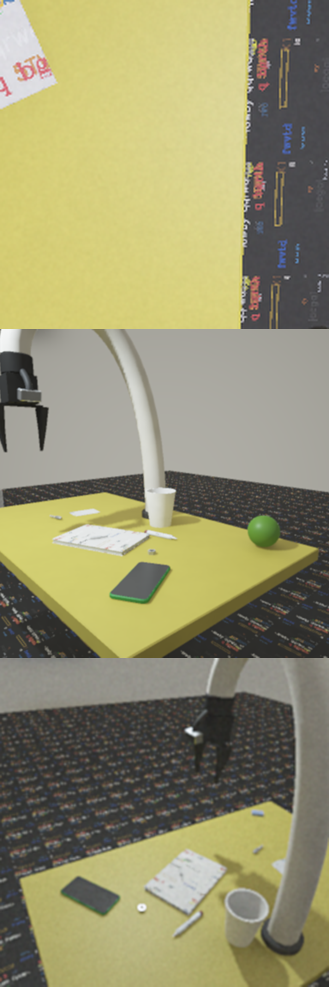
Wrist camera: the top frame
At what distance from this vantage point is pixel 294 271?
3.278 ft

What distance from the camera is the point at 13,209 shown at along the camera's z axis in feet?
1.077

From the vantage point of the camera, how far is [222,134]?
33.7cm

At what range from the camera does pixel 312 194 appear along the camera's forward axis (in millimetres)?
987

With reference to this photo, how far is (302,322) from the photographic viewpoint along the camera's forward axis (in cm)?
101.1

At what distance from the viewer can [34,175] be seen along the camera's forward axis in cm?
32.8

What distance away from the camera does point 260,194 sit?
977 mm
